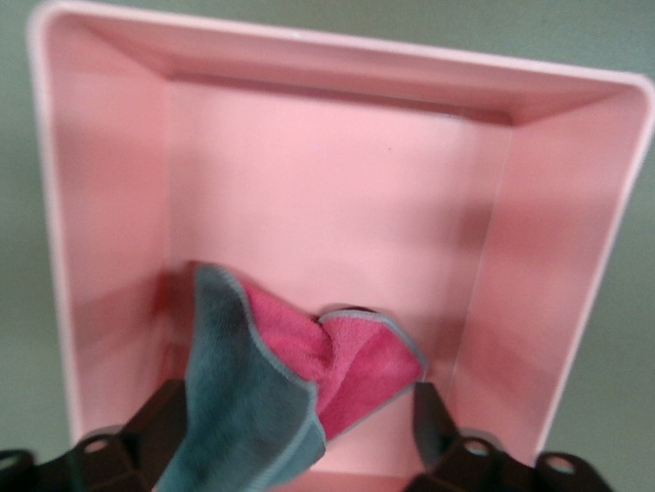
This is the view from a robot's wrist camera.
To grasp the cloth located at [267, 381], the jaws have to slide left.
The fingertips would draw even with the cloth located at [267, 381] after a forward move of 4 in.
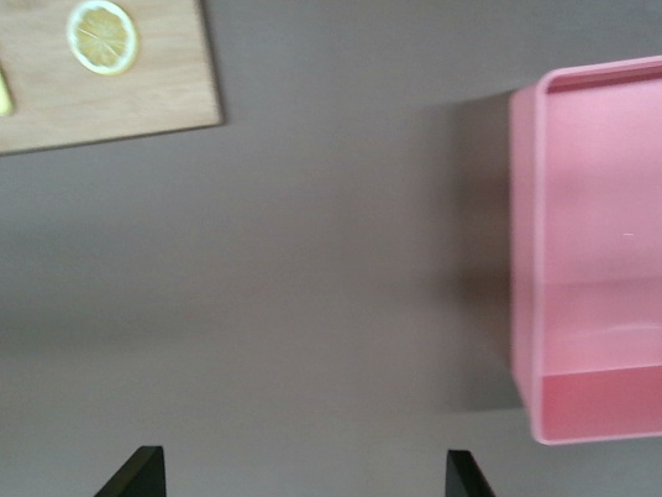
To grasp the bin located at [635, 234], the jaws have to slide right.
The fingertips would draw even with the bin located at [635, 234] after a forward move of 12 in.
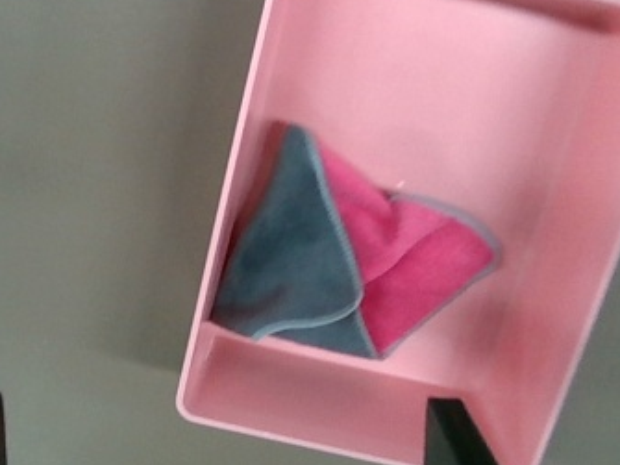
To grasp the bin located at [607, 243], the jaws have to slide right.
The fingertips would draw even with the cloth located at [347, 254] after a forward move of 14 in.
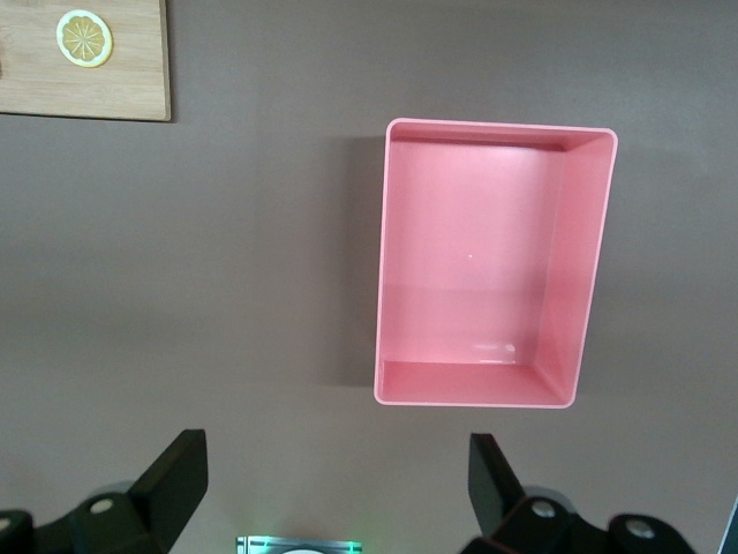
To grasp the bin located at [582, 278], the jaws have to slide right.
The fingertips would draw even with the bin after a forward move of 14 in.
